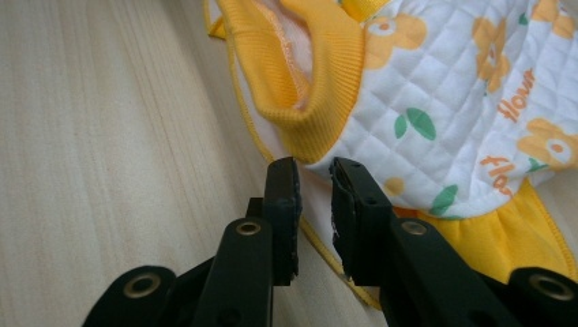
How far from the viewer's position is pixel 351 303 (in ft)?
0.392

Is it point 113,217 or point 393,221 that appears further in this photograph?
point 113,217

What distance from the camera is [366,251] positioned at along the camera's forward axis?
0.076m

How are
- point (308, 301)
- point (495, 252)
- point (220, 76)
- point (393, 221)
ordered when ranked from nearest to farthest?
point (393, 221)
point (495, 252)
point (308, 301)
point (220, 76)

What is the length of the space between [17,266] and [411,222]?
13.8 cm

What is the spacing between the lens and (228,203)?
0.127m

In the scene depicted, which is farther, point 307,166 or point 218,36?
point 218,36

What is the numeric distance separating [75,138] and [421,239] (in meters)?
0.140

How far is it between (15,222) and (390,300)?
0.138 metres

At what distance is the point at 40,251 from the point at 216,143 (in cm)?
7.8

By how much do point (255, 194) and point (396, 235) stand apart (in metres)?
0.073

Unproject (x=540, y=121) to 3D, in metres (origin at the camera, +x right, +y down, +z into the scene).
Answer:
(0.114, -0.019, 0.133)

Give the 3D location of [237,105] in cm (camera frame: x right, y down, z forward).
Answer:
(-2.4, -2.8, 14.3)

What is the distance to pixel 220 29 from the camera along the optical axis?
0.153 metres

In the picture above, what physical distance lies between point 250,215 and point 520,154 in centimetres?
11.5

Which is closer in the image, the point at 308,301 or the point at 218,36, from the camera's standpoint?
the point at 308,301

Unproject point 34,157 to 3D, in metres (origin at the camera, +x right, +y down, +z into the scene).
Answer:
(-0.106, -0.002, 0.123)

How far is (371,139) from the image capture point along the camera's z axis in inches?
4.12

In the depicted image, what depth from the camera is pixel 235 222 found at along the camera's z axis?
72 millimetres

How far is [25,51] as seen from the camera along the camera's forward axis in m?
0.139

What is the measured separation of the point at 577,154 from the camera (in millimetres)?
125

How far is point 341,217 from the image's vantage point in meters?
0.084

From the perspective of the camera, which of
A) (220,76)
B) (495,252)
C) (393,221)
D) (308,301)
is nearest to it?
(393,221)
